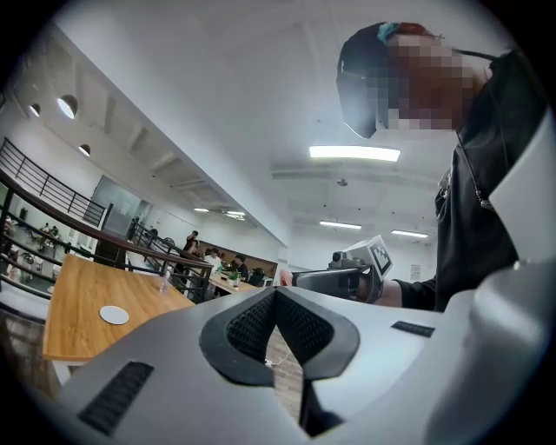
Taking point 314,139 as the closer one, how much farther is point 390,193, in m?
~0.35 meters
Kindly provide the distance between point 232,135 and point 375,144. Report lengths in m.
~2.28 meters
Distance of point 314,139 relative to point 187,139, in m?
~1.92 meters
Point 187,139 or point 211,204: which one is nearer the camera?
Point 187,139
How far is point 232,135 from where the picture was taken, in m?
~1.73 meters
